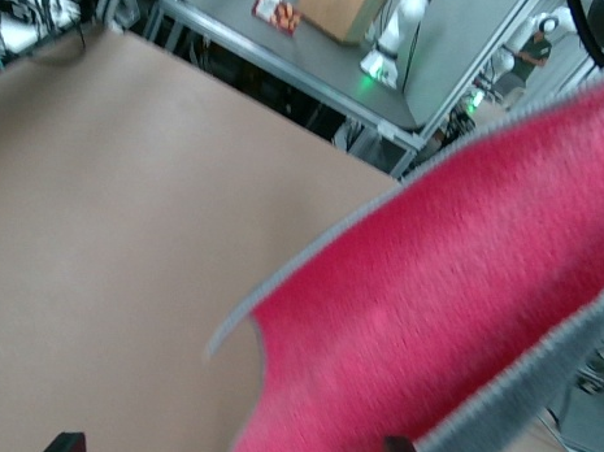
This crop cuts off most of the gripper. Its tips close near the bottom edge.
required lateral move for the towel at (438, 314) - Right
Fingers up or down in cam image for the towel at (438, 314) - Up
the towel at (438, 314) forward offset from the gripper tips along the gripper's axis - 0.047m
